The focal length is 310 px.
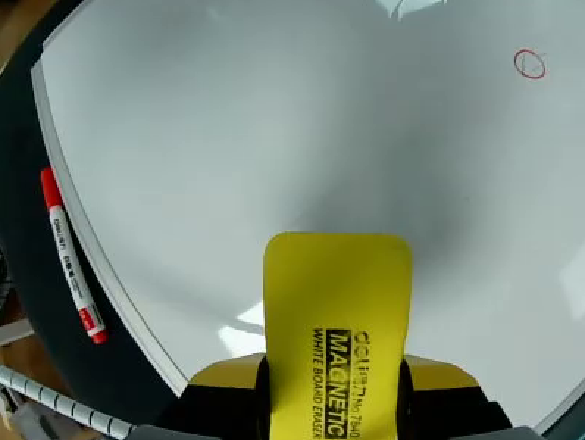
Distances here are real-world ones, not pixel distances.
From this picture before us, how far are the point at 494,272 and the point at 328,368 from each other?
14.1 cm

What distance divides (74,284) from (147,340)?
75 mm

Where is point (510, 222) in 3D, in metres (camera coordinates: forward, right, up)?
(0.164, 0.140, -0.001)

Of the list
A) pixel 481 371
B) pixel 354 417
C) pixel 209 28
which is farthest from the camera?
pixel 209 28

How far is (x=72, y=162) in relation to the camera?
0.651 feet

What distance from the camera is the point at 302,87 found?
180 mm

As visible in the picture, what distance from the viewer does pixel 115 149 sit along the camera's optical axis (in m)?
0.194

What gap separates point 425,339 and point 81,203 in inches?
10.18

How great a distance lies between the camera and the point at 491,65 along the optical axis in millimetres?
167

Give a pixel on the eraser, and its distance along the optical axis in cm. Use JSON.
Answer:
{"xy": [338, 306], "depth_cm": 8.8}

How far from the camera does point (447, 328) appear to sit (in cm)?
16.7

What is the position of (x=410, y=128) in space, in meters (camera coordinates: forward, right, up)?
(0.173, 0.071, 0.056)

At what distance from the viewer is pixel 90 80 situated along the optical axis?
20.0 centimetres

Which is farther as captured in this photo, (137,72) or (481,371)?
(137,72)

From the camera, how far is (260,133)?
0.598 feet

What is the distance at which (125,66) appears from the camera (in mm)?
196

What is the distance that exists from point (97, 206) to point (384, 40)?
23.0 centimetres
